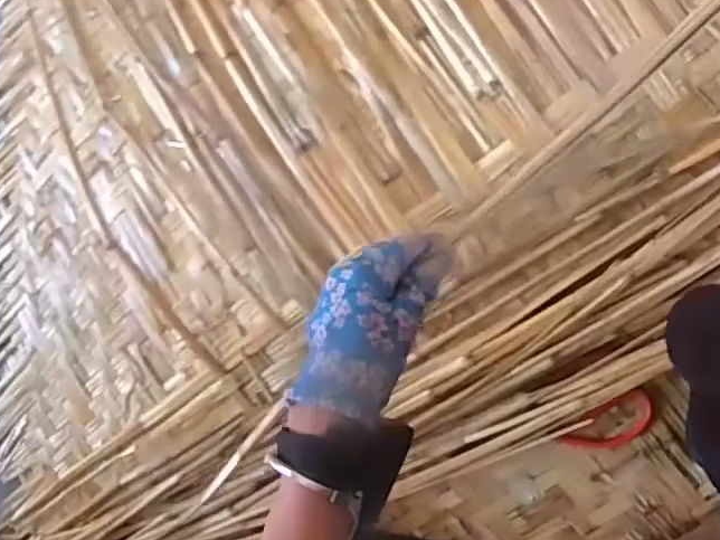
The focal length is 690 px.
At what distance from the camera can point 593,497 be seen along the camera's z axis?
637 mm

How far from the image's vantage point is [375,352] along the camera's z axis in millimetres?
406

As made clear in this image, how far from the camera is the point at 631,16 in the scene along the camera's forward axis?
1.747 feet

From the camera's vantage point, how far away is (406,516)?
2.364 ft

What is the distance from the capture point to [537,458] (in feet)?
2.111

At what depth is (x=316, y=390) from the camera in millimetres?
407

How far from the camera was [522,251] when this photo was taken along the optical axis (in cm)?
60.3

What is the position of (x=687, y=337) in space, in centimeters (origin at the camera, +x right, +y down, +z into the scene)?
(22.4, 5.2, 44.0)

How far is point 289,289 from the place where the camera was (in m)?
0.687

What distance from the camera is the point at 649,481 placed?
2.030ft
